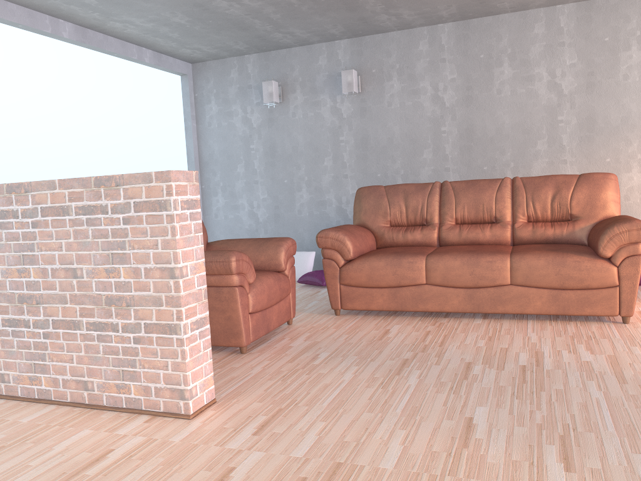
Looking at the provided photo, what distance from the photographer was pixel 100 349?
8.23ft

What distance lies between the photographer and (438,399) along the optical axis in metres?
2.43

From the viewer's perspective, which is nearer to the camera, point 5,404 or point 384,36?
point 5,404

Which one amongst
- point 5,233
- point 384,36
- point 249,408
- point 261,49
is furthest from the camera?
point 261,49

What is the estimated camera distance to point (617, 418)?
214 centimetres

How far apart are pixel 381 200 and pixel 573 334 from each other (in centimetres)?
192

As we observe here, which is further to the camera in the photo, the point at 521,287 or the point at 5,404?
the point at 521,287

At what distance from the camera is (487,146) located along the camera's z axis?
17.4 ft

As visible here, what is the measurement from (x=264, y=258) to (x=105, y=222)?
1.52m

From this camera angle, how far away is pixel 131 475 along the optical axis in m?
1.91

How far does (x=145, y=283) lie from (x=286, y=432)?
33.9 inches

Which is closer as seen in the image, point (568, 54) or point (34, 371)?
point (34, 371)

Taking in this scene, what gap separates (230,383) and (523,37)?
13.6 feet

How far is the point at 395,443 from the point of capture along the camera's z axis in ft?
6.68

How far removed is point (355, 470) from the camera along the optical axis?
186 centimetres

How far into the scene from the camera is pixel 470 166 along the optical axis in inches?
212

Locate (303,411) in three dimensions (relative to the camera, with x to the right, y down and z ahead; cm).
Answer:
(-7, 73, 239)

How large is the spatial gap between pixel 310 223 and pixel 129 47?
2.51 m

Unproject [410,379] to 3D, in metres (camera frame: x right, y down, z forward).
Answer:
(0.44, 0.68, 2.71)

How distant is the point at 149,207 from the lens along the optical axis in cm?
233

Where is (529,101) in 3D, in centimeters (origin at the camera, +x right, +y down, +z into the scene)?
(193, -128, 513)

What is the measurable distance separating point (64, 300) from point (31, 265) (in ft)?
0.79

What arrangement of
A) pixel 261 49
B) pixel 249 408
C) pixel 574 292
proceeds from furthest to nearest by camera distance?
1. pixel 261 49
2. pixel 574 292
3. pixel 249 408
